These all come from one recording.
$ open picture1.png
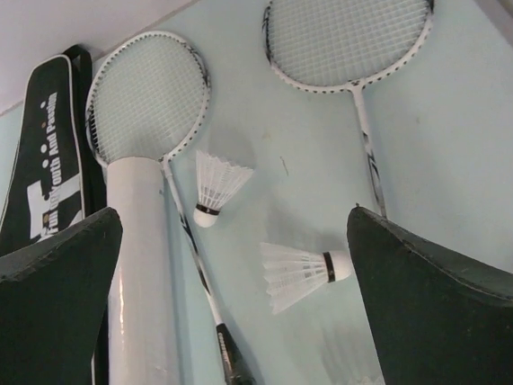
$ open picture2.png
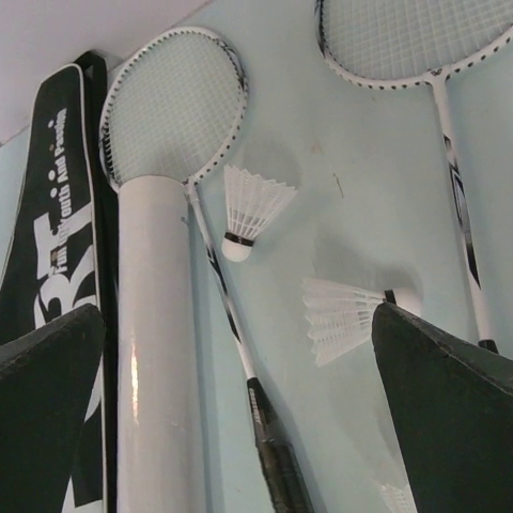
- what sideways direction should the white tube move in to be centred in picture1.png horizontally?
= right
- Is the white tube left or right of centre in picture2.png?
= left
